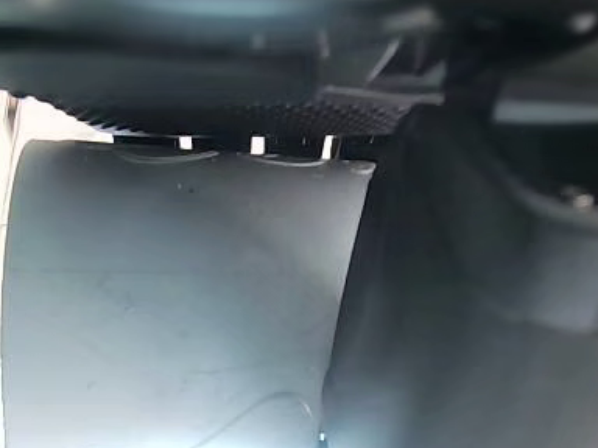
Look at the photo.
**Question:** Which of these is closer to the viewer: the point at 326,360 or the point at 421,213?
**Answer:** Of the point at 421,213 and the point at 326,360, the one nearer the lens is the point at 421,213.

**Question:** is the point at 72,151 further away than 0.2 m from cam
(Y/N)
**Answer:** N

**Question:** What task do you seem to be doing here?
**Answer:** The task isn't clear, as only dark surfaces close to the camera can be seen.

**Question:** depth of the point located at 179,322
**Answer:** The distance between the lens and the point located at 179,322 is 0.073 m.

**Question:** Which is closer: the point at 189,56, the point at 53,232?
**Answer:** When the point at 189,56 and the point at 53,232 are compared by distance to the camera, the closer is the point at 189,56.

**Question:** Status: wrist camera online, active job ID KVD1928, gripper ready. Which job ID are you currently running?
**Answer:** The job ID is KVD1928.

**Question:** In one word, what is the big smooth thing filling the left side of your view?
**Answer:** Panel

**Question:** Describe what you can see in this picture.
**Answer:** A smooth grey panel-like surface fills the left, with a dark textured strip and small bright gaps above it, and blurry dark shapes on the right.

